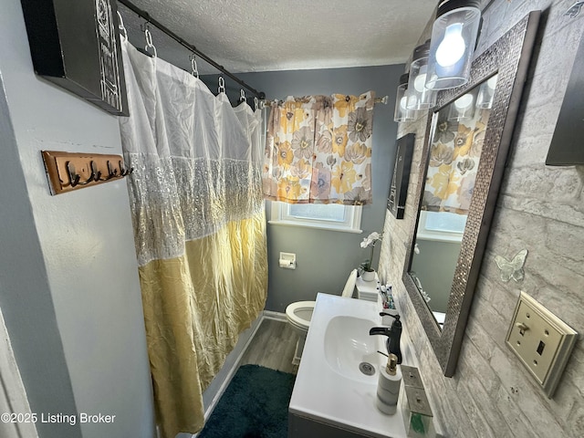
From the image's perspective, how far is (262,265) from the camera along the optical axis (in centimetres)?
201

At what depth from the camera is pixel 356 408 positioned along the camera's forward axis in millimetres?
750

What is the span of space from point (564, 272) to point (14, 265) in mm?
996

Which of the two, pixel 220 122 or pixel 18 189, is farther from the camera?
pixel 220 122

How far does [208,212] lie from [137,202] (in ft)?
1.48

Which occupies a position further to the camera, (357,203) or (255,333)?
(255,333)

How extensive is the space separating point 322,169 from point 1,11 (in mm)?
1606

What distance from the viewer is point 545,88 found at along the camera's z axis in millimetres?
404

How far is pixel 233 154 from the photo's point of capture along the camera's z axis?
1538 millimetres

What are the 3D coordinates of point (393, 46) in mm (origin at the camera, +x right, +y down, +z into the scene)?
(657, -1117, 1389)

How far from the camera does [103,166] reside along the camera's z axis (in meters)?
0.60

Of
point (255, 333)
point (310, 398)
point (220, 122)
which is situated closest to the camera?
point (310, 398)

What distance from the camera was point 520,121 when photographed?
45 centimetres

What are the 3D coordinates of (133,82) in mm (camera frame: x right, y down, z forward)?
(-592, -510, 804)

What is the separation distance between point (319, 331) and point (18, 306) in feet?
3.33

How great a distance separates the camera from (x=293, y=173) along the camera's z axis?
1829mm

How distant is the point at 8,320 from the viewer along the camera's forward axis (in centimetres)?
45

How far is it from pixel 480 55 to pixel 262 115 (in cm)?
158

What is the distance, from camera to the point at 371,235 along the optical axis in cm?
169

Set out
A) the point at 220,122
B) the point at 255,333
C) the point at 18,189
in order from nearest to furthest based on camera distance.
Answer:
the point at 18,189 < the point at 220,122 < the point at 255,333

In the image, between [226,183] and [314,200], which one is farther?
[314,200]

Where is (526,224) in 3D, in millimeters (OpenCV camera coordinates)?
(458, 12, 419)

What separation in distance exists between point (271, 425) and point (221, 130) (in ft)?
6.21
